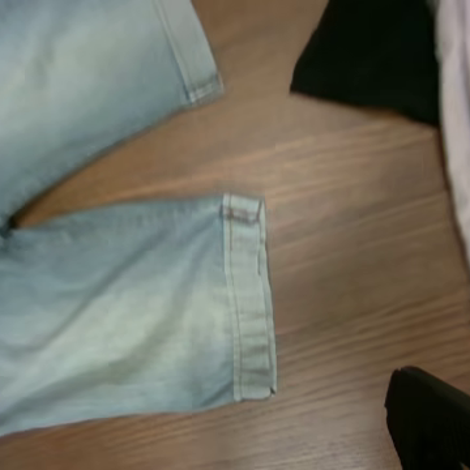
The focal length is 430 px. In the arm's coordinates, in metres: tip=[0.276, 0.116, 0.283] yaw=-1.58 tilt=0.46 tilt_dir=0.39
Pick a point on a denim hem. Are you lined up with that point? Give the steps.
Denim hem: at (246, 252)
Going straight down, the gripper lands at: (251, 270)
Gap right in the image ~ -0.005 m
Gap up in the image ~ 0.016 m
Image right, in the arm's axes = (cos(yaw), sin(yaw)) = (cos(-1.58), sin(-1.58)) = (-0.009, -1.000)
Image up, in the arm's axes = (-sin(yaw), cos(yaw)) = (1.000, -0.009)
Move = gap right * image right + gap up * image up = -0.005 * (-0.009, -1.000) + 0.016 * (1.000, -0.009) = (0.016, 0.005) m
Goal = tip + move = (0.276, 0.116) + (0.016, 0.005) = (0.292, 0.121) m
Length of the move = sqrt(0.016**2 + 0.005**2) = 0.017 m
Lined up (within 0.02 m)? 0.017 < 0.02, so yes
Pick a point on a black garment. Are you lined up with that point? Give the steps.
Black garment: at (367, 65)
Going straight down, the gripper lands at: (251, 270)
Gap right in the image ~ 0.097 m
Gap up in the image ~ 0.177 m
Image right, in the arm's axes = (cos(yaw), sin(yaw)) = (cos(-1.58), sin(-1.58)) = (-0.009, -1.000)
Image up, in the arm's axes = (-sin(yaw), cos(yaw)) = (1.000, -0.009)
Move = gap right * image right + gap up * image up = 0.097 * (-0.009, -1.000) + 0.177 * (1.000, -0.009) = (0.176, -0.099) m
Goal = tip + move = (0.276, 0.116) + (0.176, -0.099) = (0.452, 0.017) m
Length of the move = sqrt(0.176**2 + (-0.099)**2) = 0.202 m
Lined up (within 0.02 m)? 0.202 >= 0.02, so no
